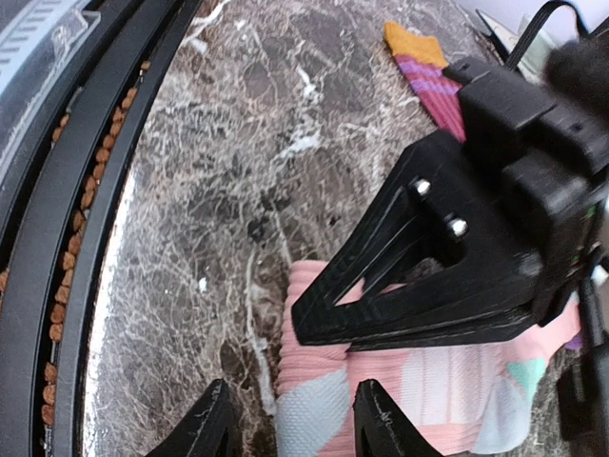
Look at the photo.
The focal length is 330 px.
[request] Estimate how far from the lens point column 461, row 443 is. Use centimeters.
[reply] approximately 12.1 centimeters
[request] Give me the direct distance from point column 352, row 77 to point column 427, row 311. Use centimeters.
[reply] approximately 17.9 centimeters
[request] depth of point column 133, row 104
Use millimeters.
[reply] approximately 142 millimeters
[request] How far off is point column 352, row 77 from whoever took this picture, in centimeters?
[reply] approximately 20.7 centimeters
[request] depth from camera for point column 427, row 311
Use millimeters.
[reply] approximately 81 millimeters
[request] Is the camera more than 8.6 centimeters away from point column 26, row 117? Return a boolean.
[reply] true
